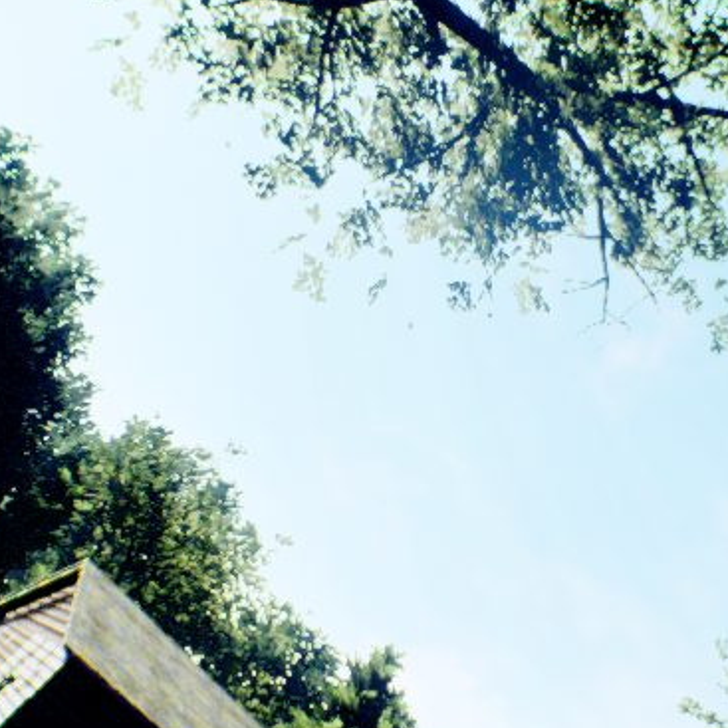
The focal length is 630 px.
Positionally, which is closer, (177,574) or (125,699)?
(125,699)

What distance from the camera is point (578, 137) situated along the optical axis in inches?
512

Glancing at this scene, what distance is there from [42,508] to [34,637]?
6618 cm

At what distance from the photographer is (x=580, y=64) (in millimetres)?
10588

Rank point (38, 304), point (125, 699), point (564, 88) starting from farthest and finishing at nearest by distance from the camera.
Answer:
1. point (38, 304)
2. point (125, 699)
3. point (564, 88)

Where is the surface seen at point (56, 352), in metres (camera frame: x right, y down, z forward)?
(-30.45, -0.49, 70.13)

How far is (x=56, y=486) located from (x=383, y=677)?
46.2m

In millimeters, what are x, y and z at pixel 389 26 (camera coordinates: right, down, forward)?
(608, -6034, 12433)

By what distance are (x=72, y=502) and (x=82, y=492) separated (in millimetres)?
1534

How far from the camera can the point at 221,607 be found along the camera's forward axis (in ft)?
239

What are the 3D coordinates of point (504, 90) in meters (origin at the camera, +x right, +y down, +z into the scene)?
(2.43, -4.45, 10.88)

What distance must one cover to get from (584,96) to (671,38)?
202cm

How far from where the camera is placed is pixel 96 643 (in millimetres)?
14694

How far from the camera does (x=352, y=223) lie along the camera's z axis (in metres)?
14.2

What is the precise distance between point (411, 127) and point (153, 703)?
47.1 ft

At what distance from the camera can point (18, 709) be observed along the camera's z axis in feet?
45.2

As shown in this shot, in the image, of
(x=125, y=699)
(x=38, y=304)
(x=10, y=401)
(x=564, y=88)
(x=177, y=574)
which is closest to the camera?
(x=564, y=88)

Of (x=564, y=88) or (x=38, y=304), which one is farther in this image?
(x=38, y=304)

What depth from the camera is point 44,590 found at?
21668mm

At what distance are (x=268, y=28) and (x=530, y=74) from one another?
307 inches

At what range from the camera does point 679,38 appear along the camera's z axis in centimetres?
1193

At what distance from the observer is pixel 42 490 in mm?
78751

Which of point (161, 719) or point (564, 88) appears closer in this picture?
point (564, 88)
